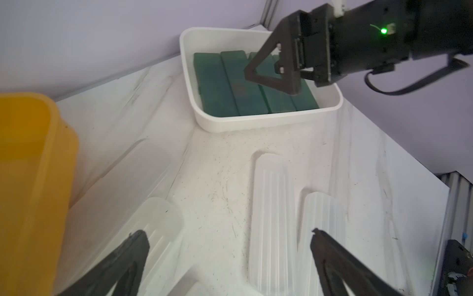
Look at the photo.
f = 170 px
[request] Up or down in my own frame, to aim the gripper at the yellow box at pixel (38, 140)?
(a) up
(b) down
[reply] (b) down
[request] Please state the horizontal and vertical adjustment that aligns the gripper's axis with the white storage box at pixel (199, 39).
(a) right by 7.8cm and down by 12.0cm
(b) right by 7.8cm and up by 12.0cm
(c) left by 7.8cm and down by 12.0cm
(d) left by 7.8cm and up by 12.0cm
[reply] (d) left by 7.8cm and up by 12.0cm
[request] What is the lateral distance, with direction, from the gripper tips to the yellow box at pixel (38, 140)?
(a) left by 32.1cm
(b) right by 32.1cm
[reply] (a) left by 32.1cm
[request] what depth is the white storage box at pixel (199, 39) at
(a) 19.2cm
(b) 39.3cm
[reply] (b) 39.3cm
